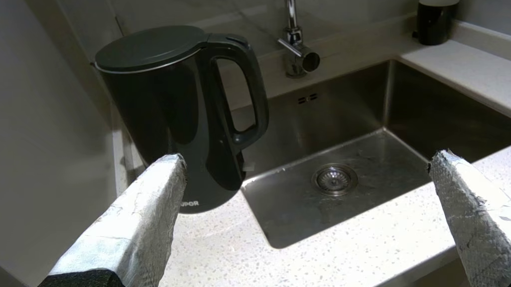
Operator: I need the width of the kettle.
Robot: 18.0 cm
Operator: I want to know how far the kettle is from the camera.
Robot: 34.1 cm
